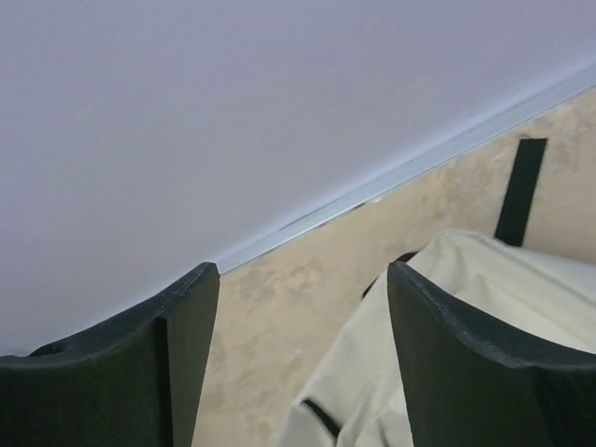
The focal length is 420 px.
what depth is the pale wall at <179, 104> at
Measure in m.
0.393 metres
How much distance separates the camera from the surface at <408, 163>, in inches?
19.0 inches
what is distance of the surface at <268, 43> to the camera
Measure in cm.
35.2 centimetres
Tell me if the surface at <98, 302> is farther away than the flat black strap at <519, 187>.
yes
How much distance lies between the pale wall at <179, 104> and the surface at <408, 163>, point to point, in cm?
25.8 centimetres
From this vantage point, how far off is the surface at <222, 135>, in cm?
43.1 centimetres
